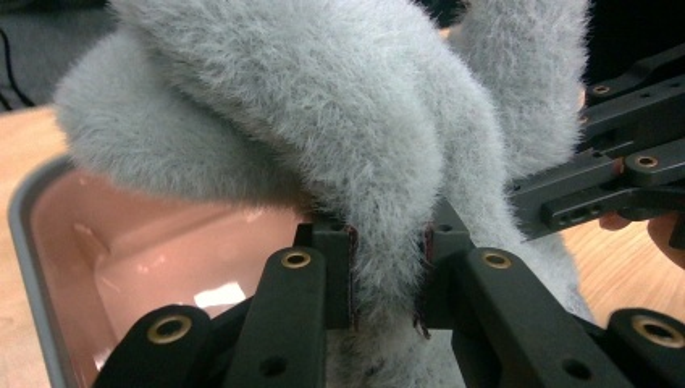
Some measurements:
which one closer to camera, the point at [181, 233] or the point at [512, 138]? Answer: the point at [512, 138]
How much distance separates the camera from the point at [121, 71]? Roughly is fine. Answer: 3 inches
Compare the depth of the point at [563, 194] and the point at [225, 41]; which is closer to the camera? Answer: the point at [225, 41]
What's the camera's distance to the point at [341, 312]? Roughly is fine. Answer: 3 inches
Report the depth value at the point at [256, 36]. Roughly is fine. Answer: 3 inches
What is the distance between the point at [563, 194] and the point at [341, 312], measured point to point? Roughly is fine. Answer: 3 inches
